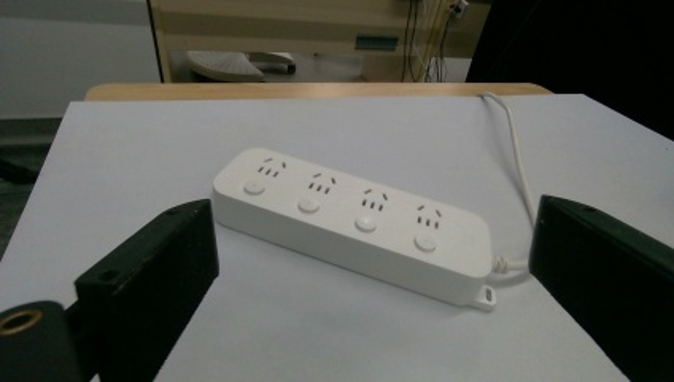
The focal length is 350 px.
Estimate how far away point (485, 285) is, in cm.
24.4
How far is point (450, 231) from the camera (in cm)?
24.7
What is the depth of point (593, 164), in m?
0.430
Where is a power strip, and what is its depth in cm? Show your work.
Position in the image: (396, 236)
Edge pixels: (216, 176), (490, 268)
Size in pixels = √((490 − 216)² + (268 − 176)²) = 289 px
Physical size ≈ 20.0 cm
Depth = focal length × physical size ÷ size in pixels = 350 × 20.0 ÷ 289 = 24.2 cm
